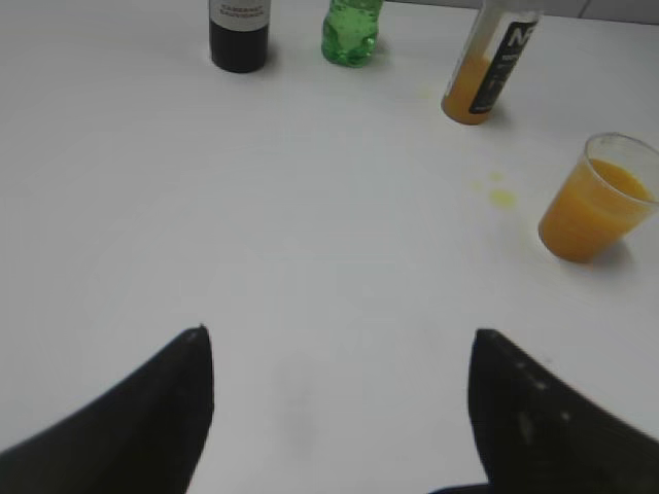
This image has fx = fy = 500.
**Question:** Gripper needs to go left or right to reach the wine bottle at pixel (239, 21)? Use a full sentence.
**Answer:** With respect to the fingers, the wine bottle at pixel (239, 21) is located on the left.

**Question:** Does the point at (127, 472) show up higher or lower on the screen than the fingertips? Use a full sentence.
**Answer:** The point at (127, 472) is lower in the 2D image.

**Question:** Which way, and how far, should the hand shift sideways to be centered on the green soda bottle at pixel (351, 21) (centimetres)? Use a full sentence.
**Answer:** The lateral offset of the green soda bottle at pixel (351, 21) from the gripper fingertips is 1.4 cm to the right.

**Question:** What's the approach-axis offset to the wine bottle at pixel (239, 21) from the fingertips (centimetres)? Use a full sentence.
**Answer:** Along the gripper's pointing direction, the wine bottle at pixel (239, 21) lies ahead of the fingertips by 40.3 cm.

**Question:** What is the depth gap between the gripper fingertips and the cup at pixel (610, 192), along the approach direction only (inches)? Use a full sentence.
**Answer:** Looking down the gripper's axis, the fingertips are behind the cup at pixel (610, 192) by 9.2 in.

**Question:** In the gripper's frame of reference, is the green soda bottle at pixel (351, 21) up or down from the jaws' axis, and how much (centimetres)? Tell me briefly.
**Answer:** The gripper should go 9.2 cm up.

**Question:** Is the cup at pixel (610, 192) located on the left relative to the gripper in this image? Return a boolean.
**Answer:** false

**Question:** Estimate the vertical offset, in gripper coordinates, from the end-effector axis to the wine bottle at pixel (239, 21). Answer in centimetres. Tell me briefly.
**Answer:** Move the gripper 9.1 cm up.

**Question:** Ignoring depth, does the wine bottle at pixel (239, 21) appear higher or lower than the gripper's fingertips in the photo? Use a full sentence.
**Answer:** In the photo, the wine bottle at pixel (239, 21) appears higher than the gripper's fingertips.

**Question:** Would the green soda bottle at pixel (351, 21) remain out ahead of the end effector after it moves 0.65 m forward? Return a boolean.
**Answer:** false

